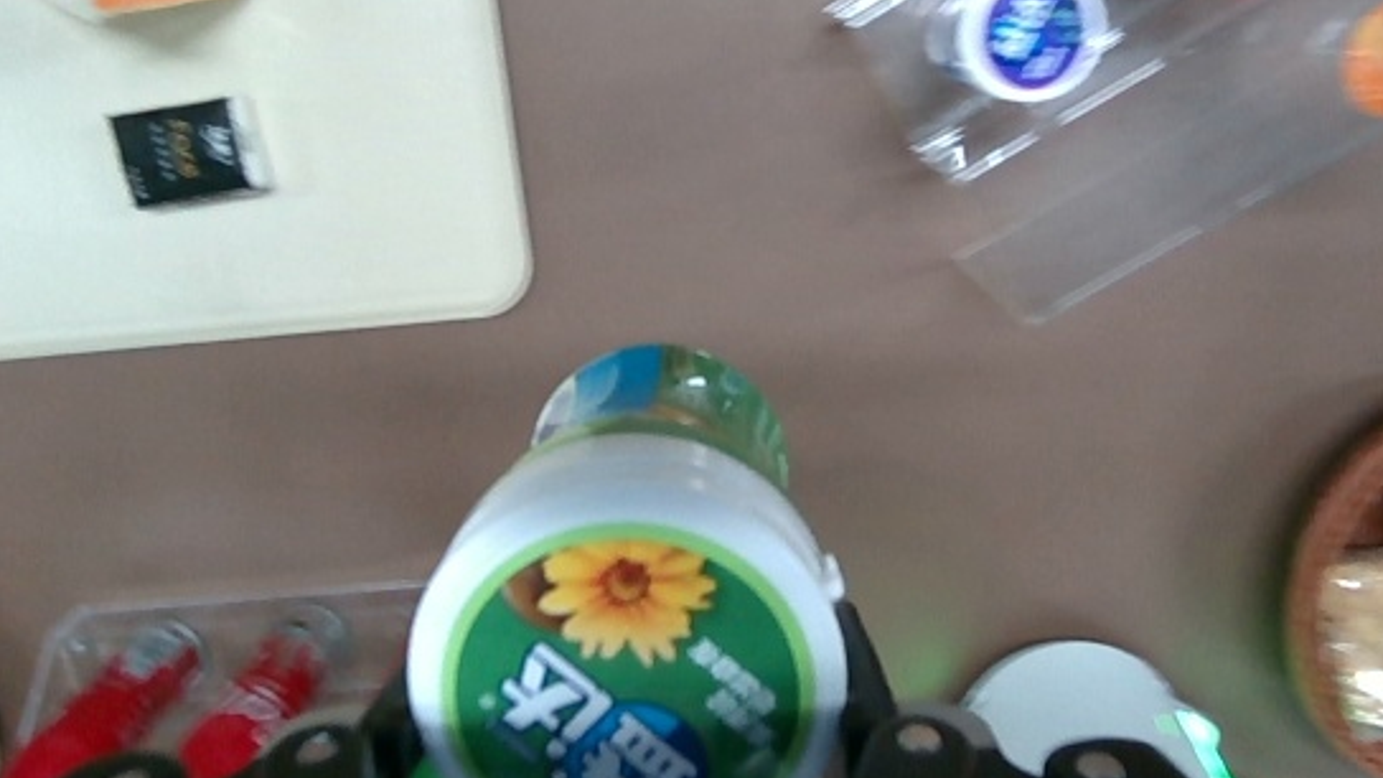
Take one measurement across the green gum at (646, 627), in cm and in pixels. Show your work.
Real size ≈ 5.3 cm
Endpoints: (476, 509), (829, 754)
Size in pixels = √((829 − 476)² + (754 − 509)²) = 430 px
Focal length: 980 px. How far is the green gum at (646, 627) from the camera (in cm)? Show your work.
Depth = focal length × real size / size in pixels = 980 × 5.3 / 430 = 12.1 cm
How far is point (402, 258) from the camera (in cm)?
58.9
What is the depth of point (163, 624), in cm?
64.1
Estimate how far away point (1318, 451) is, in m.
0.611
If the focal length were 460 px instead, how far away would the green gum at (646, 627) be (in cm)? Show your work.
Depth = focal length × real size / size in pixels = 460 × 5.3 / 430 = 5.7 cm
